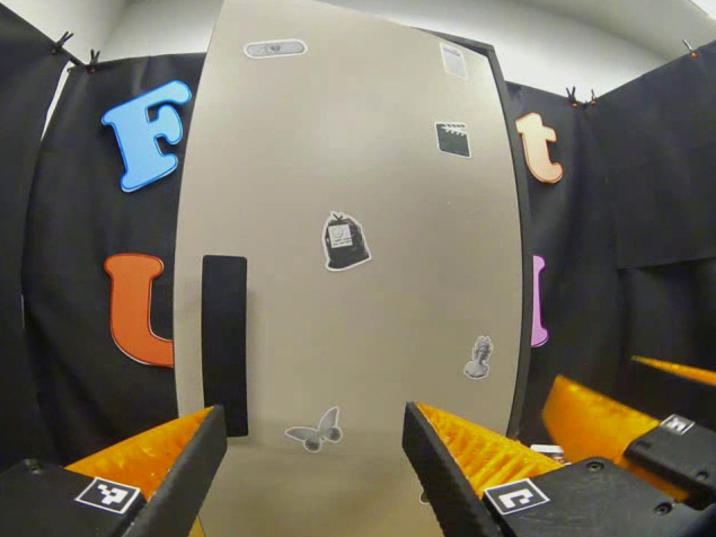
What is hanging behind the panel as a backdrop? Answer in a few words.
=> Black cloth held by clips.
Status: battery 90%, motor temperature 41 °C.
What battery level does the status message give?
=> The battery level is 90%.
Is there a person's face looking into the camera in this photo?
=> No, nobody is looking into the camera.
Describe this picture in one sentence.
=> A gripper with black and orange fingers is in front of a beige panel with a black handle and several grey and black stickers, with colourful letters on the dark cloth behind it.
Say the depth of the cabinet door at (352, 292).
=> 27.6 cm.
